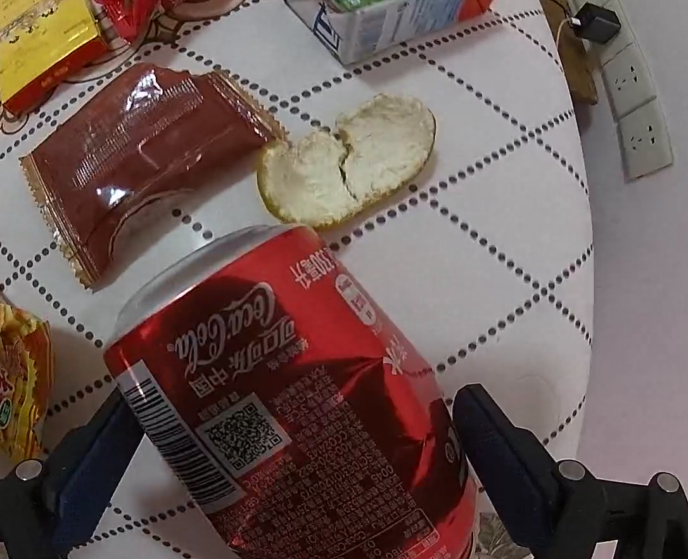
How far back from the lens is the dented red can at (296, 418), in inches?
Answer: 3.1 inches
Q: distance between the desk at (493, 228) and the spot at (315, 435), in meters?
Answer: 0.107 meters
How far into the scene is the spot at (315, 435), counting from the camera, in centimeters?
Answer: 8.0 centimeters
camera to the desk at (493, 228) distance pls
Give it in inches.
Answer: 5.8 inches
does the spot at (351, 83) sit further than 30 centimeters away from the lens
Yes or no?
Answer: No
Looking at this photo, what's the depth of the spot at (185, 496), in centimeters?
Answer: 12.2 centimeters
